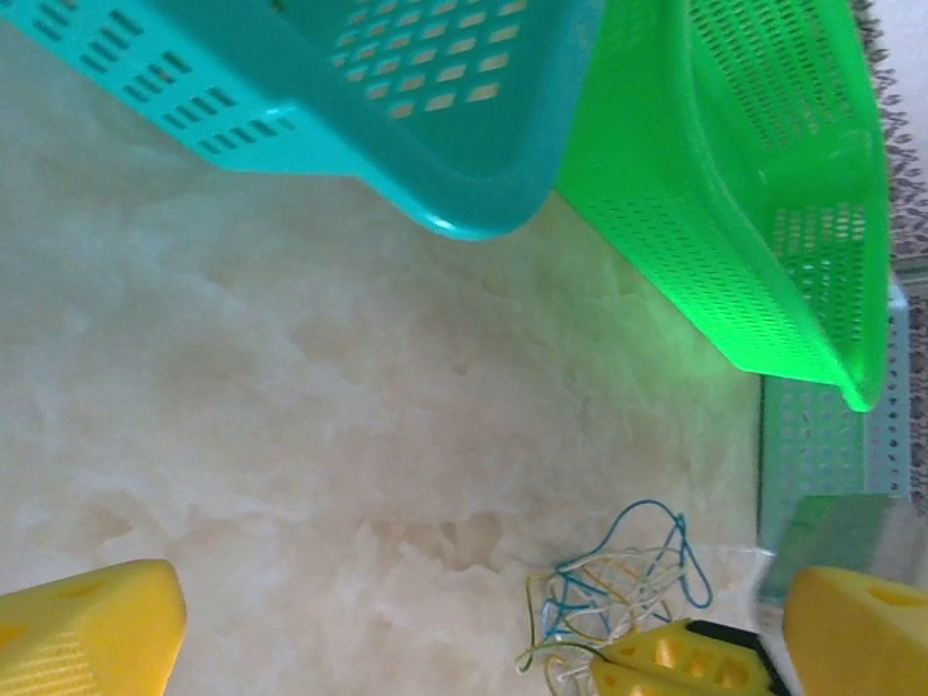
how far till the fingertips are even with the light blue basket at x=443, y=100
4.3 in.

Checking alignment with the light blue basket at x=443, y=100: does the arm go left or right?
Left.

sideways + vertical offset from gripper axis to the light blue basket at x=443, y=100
Left 0.4 in / up 2.6 in.

